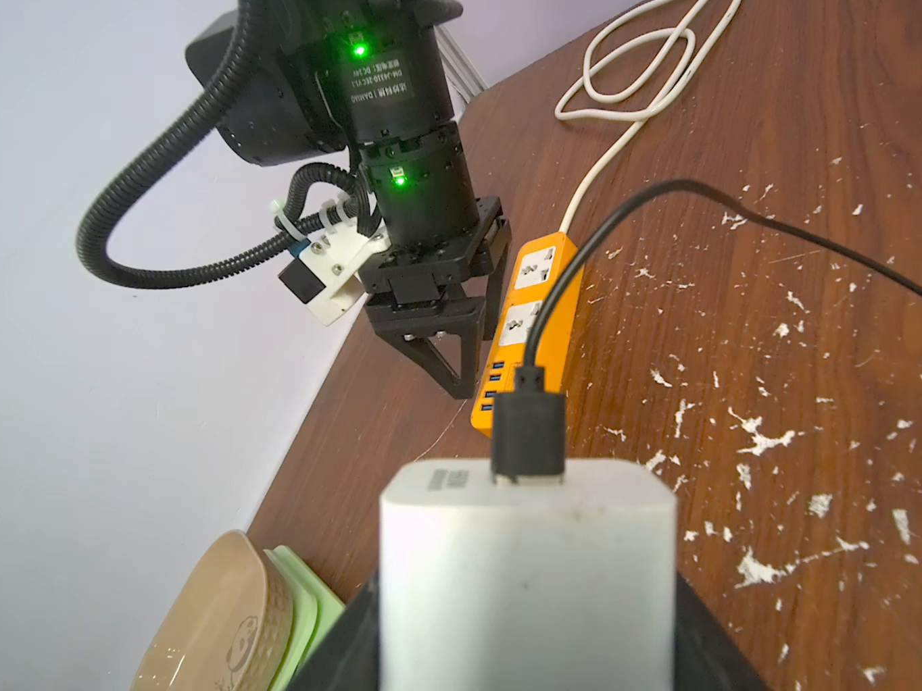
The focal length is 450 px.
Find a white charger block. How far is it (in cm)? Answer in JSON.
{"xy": [524, 577], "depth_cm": 6.5}
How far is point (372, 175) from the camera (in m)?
0.24
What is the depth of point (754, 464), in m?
0.22
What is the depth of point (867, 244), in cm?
24.6
